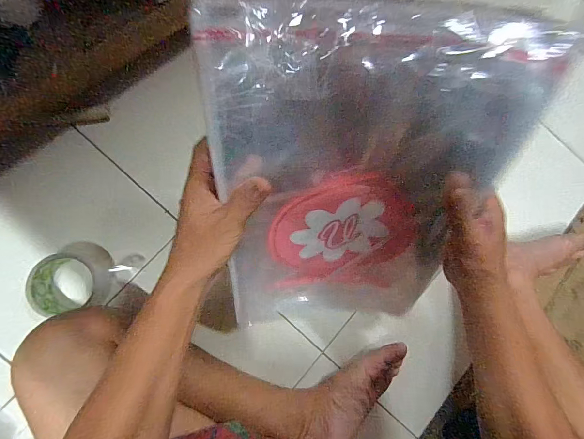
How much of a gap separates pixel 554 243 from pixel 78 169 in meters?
0.75

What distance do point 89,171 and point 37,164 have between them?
2.77 inches

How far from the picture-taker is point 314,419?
461 mm

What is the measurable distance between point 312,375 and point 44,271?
420mm

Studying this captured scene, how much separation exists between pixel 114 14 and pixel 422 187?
0.49 meters

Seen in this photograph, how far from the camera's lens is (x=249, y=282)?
0.40 metres

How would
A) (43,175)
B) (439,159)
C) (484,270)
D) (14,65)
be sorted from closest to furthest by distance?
(439,159) → (484,270) → (14,65) → (43,175)

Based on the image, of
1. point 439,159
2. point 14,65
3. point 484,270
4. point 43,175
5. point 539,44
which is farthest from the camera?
point 43,175

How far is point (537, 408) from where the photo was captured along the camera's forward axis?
0.30 metres

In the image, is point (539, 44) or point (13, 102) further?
point (13, 102)

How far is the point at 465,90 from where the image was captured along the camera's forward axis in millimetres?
244

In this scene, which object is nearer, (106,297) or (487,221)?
(487,221)

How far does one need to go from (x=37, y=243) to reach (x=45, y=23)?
12.31 inches

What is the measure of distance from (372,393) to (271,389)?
5.80 inches

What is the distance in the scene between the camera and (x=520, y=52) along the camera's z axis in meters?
0.22

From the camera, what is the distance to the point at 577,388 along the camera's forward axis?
391 millimetres

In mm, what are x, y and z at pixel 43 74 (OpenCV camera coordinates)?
(-339, -198, 466)

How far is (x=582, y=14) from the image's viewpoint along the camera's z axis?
0.70 metres

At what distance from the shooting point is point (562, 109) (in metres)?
0.80

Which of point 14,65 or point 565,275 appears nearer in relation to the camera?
point 14,65

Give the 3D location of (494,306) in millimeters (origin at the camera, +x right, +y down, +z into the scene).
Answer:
(205, 89, 324)

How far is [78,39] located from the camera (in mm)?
470

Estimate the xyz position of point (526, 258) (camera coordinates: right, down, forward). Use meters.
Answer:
(0.355, 0.059, 0.483)
